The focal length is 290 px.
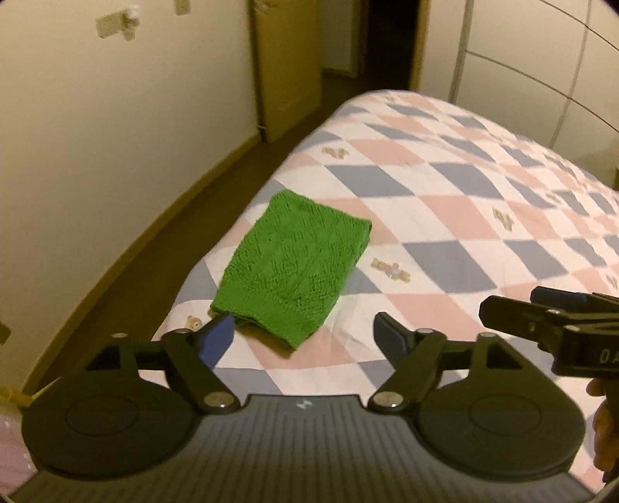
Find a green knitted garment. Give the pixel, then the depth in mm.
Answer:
(294, 267), 471 mm

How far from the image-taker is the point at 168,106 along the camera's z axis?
3.700 ft

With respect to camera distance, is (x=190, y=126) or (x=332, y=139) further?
(x=190, y=126)

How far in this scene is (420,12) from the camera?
1.353 m

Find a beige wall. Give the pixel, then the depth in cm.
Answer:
(116, 155), 98.1 cm

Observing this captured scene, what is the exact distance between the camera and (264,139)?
74.87 inches

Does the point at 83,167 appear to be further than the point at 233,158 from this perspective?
No

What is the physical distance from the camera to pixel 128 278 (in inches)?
47.33

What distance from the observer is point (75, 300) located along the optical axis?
38.48 inches

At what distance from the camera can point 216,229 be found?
4.650ft

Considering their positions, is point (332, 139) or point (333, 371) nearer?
point (333, 371)

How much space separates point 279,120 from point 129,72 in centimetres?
118.3

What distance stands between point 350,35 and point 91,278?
3269 mm

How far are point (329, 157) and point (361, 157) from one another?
87mm

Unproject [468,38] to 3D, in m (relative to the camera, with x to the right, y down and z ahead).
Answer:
(1.110, -1.431, 1.326)

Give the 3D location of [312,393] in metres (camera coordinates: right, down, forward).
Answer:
(0.010, 0.204, 0.371)

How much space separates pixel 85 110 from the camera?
0.750 metres

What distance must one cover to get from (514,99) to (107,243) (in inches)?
103.87

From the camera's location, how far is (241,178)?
1.678m
